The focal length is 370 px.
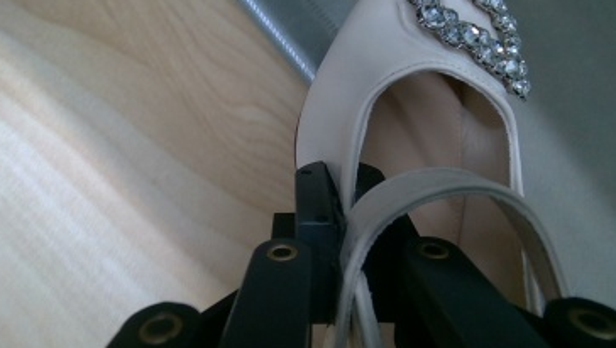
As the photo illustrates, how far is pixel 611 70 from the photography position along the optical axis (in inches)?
7.74

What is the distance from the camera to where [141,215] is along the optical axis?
0.488 ft

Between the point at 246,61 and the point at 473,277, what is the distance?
0.131 meters

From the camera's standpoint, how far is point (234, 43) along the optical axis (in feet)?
0.526

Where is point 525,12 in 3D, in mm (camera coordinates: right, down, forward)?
(113, -84, 189)

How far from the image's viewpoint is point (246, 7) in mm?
161

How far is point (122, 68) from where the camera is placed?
5.93 inches

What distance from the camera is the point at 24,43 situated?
14.4cm

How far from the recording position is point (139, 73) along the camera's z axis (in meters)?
0.152

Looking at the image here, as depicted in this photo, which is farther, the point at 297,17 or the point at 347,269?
the point at 297,17

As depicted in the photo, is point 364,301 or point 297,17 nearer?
point 364,301

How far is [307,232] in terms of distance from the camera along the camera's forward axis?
77mm

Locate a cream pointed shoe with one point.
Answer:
[420, 73]

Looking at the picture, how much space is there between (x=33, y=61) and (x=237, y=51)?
81mm

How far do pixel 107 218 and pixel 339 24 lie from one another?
0.130 metres

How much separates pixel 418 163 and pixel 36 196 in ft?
0.523

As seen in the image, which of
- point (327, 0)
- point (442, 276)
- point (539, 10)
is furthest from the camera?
point (539, 10)

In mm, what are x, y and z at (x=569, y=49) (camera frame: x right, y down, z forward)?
(138, -66, 192)
